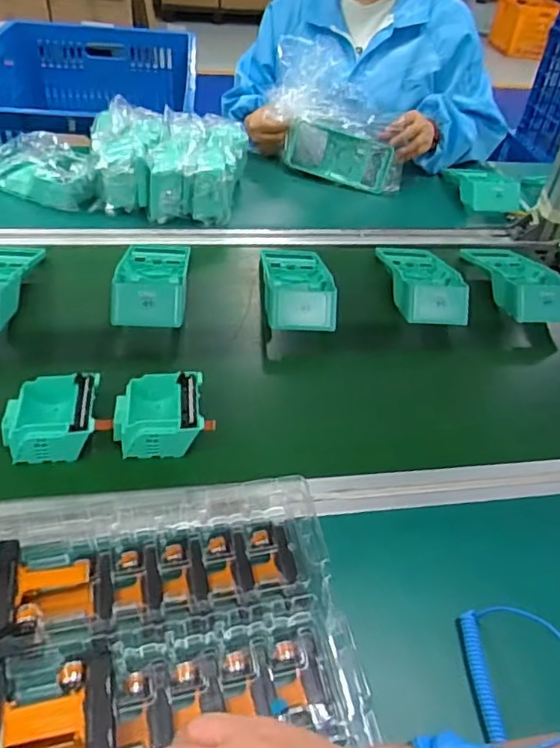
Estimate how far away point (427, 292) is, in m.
0.750
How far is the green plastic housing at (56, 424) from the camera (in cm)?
52.6
